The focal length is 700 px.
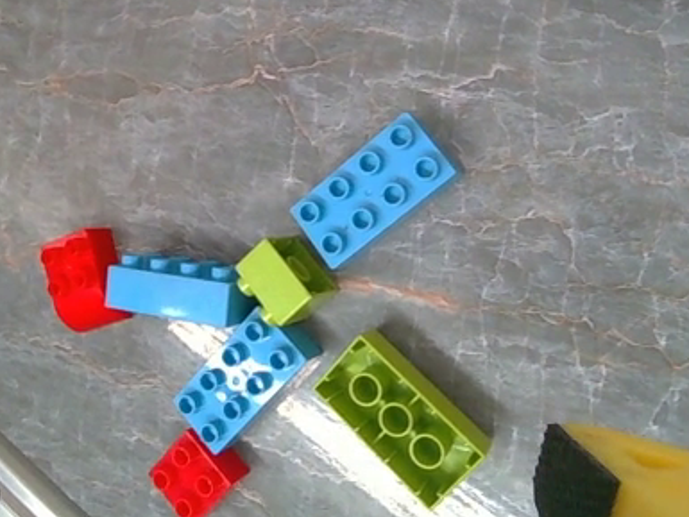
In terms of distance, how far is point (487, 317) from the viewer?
0.950 ft

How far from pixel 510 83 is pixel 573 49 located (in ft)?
0.084

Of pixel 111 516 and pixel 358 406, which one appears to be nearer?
pixel 358 406

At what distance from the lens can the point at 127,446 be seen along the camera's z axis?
350mm

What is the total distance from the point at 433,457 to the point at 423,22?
175 mm

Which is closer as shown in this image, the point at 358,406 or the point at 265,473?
the point at 358,406

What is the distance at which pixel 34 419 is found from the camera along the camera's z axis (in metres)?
0.369

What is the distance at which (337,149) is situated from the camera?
0.306m

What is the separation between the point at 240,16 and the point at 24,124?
14.2 centimetres

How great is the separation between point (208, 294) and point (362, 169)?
84 mm

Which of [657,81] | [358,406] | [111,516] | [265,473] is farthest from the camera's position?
[111,516]

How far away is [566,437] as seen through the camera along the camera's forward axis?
9.2 cm

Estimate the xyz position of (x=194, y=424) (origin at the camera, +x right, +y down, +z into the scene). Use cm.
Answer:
(-6.7, 7.4, 31.4)

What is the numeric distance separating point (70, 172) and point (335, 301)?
16.1cm

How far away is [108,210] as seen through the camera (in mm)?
348

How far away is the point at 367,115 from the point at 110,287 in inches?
5.48

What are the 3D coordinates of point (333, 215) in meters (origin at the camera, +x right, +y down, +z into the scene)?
(-0.005, -0.018, 0.288)

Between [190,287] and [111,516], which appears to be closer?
[190,287]

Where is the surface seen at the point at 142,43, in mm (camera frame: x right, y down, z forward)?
(-102, -108, 337)

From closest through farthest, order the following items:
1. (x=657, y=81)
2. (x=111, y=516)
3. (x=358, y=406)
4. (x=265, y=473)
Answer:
(x=657, y=81) → (x=358, y=406) → (x=265, y=473) → (x=111, y=516)

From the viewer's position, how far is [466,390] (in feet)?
0.964

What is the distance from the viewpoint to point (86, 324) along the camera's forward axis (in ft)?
1.121

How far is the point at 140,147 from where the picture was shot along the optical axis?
340 millimetres
